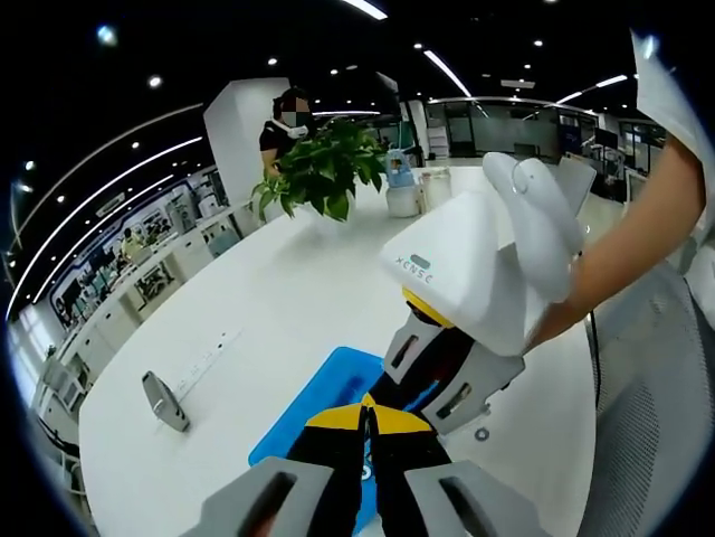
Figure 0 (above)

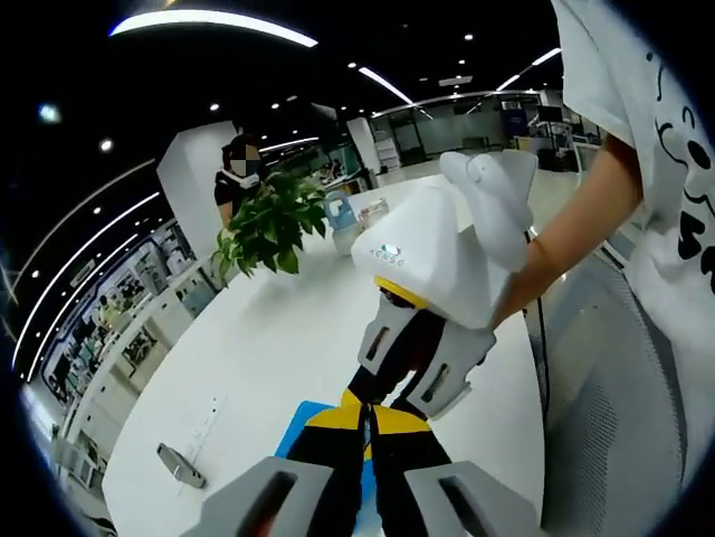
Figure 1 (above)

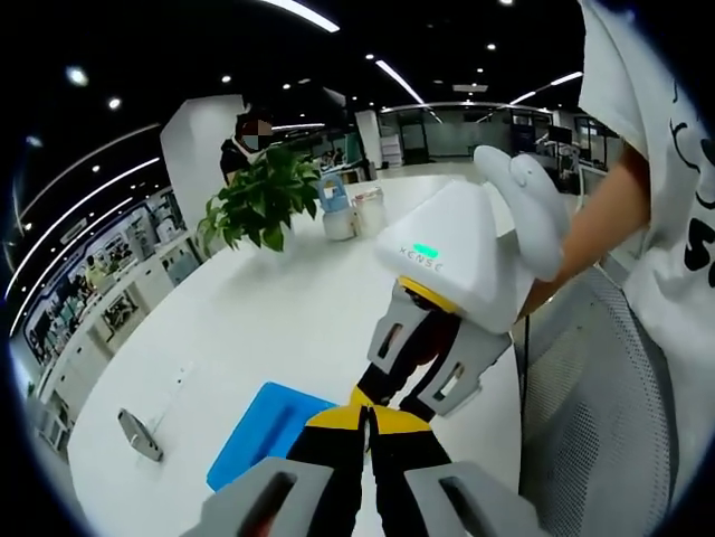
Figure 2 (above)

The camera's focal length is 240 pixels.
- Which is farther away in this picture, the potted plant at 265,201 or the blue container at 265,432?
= potted plant
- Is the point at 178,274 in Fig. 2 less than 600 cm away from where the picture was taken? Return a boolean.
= true
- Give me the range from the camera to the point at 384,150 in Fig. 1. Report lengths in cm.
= 556
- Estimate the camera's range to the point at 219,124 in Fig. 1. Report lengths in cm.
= 209
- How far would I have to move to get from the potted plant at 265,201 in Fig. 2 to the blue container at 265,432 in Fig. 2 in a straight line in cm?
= 51
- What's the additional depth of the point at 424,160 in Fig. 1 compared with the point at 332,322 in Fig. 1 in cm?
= 494
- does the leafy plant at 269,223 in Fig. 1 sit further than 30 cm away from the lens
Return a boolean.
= true
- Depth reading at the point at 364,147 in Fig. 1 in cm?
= 551
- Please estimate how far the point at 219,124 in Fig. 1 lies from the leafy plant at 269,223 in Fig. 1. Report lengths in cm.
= 312
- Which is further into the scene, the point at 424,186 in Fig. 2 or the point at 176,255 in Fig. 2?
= point at 176,255 in Fig. 2
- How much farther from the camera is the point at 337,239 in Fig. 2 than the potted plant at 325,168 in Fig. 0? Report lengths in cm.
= 24
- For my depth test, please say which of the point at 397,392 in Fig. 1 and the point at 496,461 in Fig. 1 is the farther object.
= point at 397,392 in Fig. 1
